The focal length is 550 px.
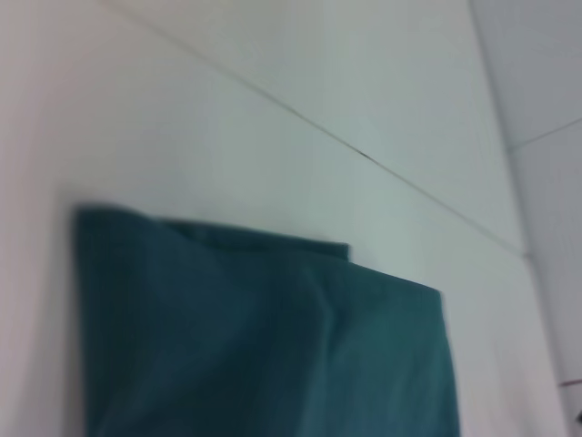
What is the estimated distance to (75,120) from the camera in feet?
0.93

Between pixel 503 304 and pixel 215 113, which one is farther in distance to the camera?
pixel 503 304

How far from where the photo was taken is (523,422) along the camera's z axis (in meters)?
0.65

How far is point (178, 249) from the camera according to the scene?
29.1cm

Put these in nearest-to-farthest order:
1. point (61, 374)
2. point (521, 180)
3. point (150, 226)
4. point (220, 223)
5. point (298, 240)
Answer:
point (61, 374) < point (150, 226) < point (220, 223) < point (298, 240) < point (521, 180)

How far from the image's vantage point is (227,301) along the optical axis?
11.43 inches

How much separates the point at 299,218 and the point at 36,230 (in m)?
0.20

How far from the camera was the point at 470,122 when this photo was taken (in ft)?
2.75

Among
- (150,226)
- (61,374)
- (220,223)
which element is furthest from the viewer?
(220,223)

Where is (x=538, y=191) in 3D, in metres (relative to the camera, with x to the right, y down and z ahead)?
(0.400, -0.048, 0.881)

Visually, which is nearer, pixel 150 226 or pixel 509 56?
pixel 150 226

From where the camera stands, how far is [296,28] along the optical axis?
50.3 cm

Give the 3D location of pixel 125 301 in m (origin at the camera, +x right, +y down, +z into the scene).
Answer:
(-0.073, 0.037, 0.255)

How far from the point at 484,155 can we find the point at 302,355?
0.66m

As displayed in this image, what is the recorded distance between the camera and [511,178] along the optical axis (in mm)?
915

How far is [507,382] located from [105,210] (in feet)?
1.77

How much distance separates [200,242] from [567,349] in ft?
2.26

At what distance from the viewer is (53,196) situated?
26.0cm

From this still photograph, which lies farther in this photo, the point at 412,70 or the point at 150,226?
the point at 412,70

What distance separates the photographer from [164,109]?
0.34 m

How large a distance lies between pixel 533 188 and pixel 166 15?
707 mm

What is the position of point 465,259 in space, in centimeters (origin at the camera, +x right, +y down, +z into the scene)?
(21.1, 4.4, 65.3)

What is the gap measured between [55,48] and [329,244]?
23.2 centimetres
